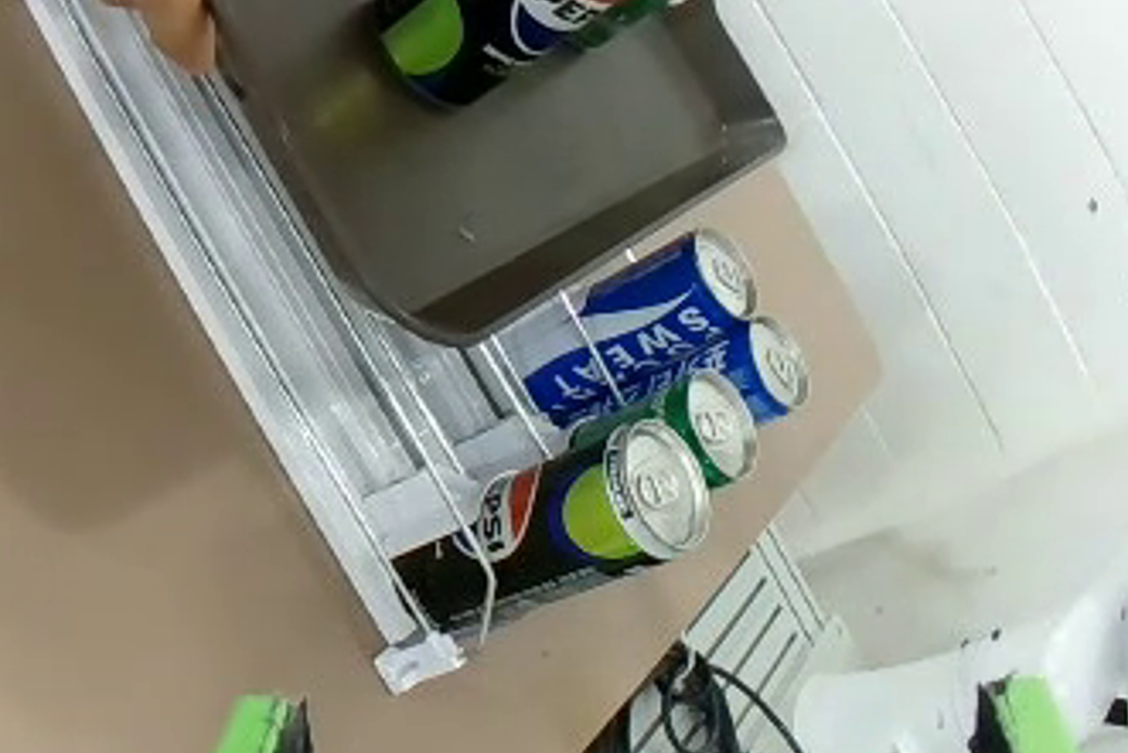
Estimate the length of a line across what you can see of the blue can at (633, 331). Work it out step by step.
True size ~ 13.3 cm
Edge pixels: (524, 386), (750, 273)
Apparent size = sqrt((750 - 524)**2 + (386 - 273)**2) = 253 px
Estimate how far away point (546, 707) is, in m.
0.586
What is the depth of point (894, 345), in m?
2.052
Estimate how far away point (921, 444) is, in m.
2.065
